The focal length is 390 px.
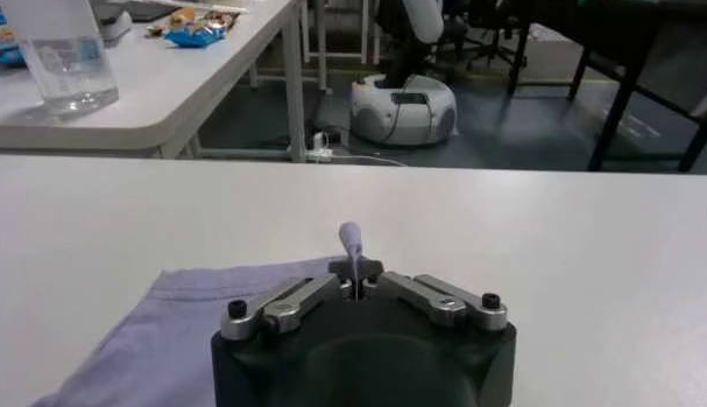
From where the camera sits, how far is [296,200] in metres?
0.279

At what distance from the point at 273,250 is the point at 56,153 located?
293 millimetres

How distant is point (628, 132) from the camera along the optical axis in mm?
2250

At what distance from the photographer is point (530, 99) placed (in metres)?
2.705

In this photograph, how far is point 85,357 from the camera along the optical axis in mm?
176

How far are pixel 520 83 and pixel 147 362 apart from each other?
3247 mm

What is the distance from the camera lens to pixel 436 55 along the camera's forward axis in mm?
3358

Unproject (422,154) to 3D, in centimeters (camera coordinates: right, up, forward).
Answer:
(36.1, 25.6, 202.2)

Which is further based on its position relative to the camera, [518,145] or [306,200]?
[518,145]

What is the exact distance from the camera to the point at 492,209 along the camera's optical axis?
27.5cm

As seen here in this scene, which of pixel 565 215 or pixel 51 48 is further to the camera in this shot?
pixel 51 48

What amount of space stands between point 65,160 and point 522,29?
278.1 centimetres

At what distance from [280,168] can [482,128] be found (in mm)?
2192

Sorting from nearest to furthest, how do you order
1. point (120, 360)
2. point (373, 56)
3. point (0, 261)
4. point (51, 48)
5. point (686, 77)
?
point (120, 360) < point (0, 261) < point (51, 48) < point (686, 77) < point (373, 56)

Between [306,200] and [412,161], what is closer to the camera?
[306,200]

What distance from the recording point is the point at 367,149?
2031mm

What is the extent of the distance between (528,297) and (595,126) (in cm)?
261.6

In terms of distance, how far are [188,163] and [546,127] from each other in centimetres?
244.1

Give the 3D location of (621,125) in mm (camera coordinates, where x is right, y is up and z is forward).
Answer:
(1658, 483, 2324)

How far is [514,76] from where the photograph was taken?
2.692 metres

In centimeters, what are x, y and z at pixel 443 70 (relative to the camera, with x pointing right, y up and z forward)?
(72.9, 107.7, 311.7)

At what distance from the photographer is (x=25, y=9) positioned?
354 millimetres

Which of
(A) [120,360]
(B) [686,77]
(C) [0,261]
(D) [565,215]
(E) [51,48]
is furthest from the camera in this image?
(B) [686,77]
